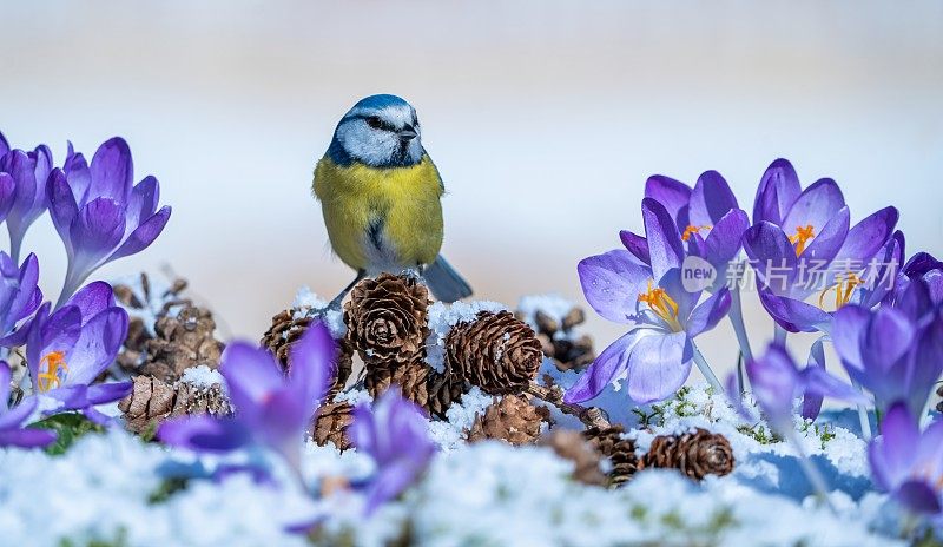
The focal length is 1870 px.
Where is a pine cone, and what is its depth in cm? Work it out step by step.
Position in the image: (169, 402)
Endpoints: (118, 406), (226, 399)
Apparent size = √((226 − 118)² + (406 − 399)²) = 108 px
True size ≈ 4.6 cm
Depth = focal length × true size / apparent size = 1870 × 4.6 / 108 = 79.6 cm
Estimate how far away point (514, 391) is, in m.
0.80
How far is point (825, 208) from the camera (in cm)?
79.4
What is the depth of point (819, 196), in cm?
79.4
